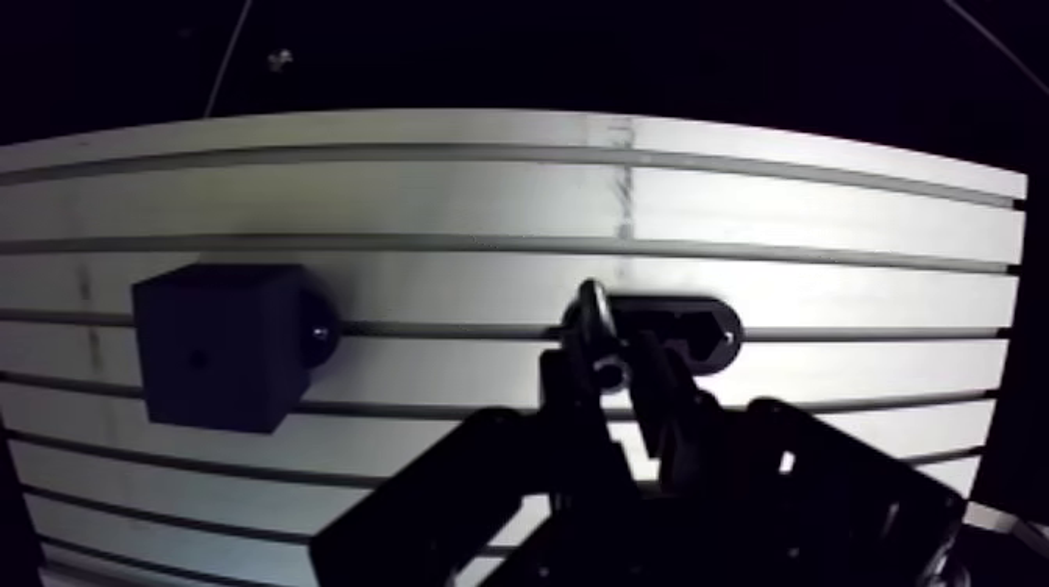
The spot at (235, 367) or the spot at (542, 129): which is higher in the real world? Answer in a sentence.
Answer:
It's the spot at (235, 367).
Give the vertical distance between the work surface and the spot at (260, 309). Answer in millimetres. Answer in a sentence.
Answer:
Its height is 71 mm.
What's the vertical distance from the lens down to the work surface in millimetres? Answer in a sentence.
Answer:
The camera is at 329 mm.
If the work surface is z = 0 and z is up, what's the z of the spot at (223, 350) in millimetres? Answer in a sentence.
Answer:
It's 71 mm up.
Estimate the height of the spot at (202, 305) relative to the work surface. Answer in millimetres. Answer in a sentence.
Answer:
Its height is 71 mm.
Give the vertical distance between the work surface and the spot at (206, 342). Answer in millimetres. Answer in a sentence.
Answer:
Its height is 71 mm.
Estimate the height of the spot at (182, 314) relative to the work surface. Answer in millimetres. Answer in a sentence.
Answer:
It's 71 mm up.
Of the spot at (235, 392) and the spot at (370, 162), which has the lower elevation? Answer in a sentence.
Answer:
It's the spot at (370, 162).
